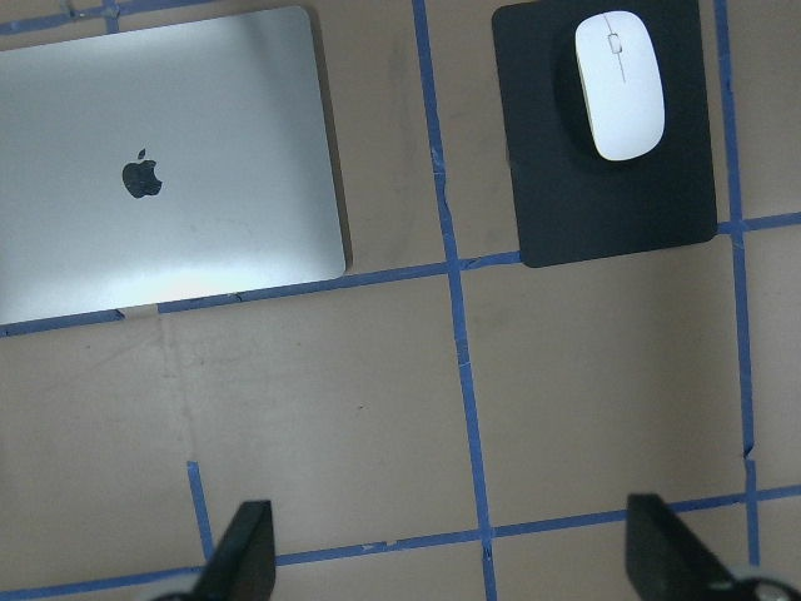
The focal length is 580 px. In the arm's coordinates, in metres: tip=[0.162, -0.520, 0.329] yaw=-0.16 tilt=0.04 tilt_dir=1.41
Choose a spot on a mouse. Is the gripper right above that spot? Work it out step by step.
Mouse: at (616, 56)
Where the gripper would land: (418, 342)
Gap right in the picture ≈ 0.155 m
Gap up in the picture ≈ 0.220 m
Picture right, in the arm's axes = (cos(yaw), sin(yaw)) = (cos(-0.16), sin(-0.16)) = (0.987, -0.159)
Picture up, in the arm's axes = (-sin(yaw), cos(yaw)) = (0.159, 0.987)
Move = gap right × picture right + gap up × picture up = 0.155 × (0.987, -0.159) + 0.220 × (0.159, 0.987) = (0.188, 0.192) m
New position = tip + move = (0.162, -0.520) + (0.188, 0.192) = (0.350, -0.328) m
Length of the move = √(0.188² + 0.192²) = 0.269 m
Lined up (within 0.02 m)? 0.269 ≥ 0.02, so no
